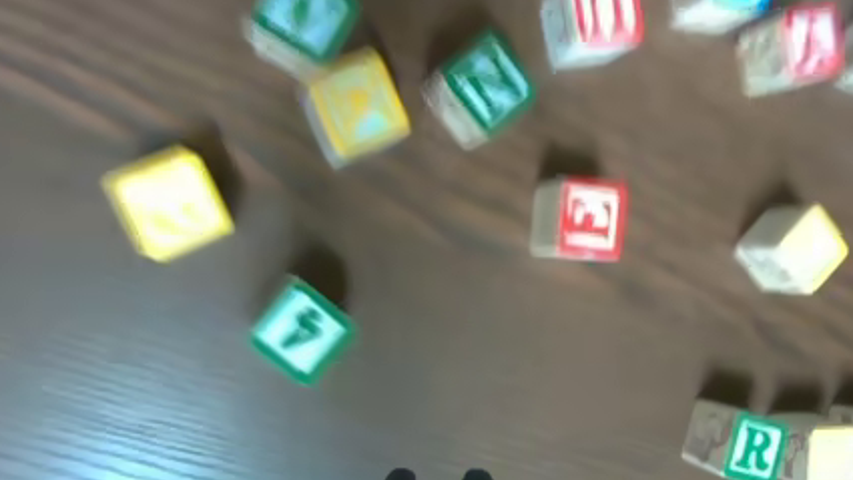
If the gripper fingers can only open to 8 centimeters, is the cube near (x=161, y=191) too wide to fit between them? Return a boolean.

False

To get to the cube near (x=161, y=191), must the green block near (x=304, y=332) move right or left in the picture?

left

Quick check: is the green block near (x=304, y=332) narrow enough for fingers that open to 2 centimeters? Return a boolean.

False

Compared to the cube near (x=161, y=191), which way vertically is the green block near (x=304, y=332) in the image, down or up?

down

